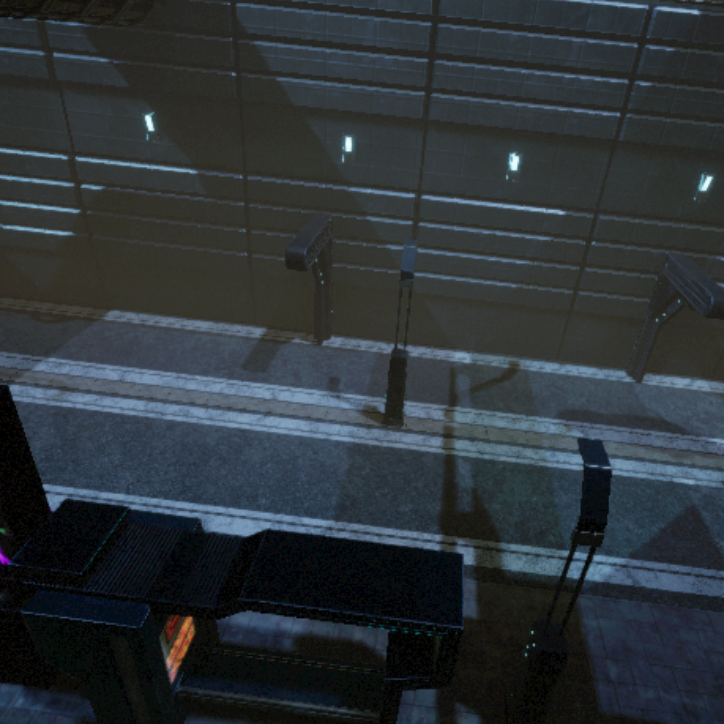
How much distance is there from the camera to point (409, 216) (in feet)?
55.3

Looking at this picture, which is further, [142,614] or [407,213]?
[407,213]

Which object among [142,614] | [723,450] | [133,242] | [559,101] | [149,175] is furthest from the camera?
[133,242]

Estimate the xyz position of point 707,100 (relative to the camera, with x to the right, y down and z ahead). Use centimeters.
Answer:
(1026, -777, 1332)

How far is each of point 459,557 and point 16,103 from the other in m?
19.9

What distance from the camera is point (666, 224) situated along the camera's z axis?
50.7ft

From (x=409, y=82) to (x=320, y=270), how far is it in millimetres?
6686

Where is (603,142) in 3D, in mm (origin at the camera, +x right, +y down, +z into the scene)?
(7640, -6935, 14659)

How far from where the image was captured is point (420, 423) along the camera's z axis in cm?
1584

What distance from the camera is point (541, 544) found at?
1226 centimetres

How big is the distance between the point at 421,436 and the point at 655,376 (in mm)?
10073

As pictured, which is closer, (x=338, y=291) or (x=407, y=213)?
(x=407, y=213)

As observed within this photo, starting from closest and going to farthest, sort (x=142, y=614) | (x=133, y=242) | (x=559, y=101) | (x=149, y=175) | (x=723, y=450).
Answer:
(x=142, y=614) < (x=559, y=101) < (x=723, y=450) < (x=149, y=175) < (x=133, y=242)

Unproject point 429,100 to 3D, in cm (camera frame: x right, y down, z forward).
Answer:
(213, -815, 1484)

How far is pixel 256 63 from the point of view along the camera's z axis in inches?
596

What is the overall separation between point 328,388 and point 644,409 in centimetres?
1087

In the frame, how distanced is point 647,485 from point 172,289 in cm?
1783

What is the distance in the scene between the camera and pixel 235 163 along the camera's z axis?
56.3ft

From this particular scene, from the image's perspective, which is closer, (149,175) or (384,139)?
(384,139)

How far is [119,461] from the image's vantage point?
47.1 feet

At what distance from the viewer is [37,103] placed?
17.3 meters

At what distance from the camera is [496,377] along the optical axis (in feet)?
59.3

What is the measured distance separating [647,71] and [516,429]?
37.4 feet
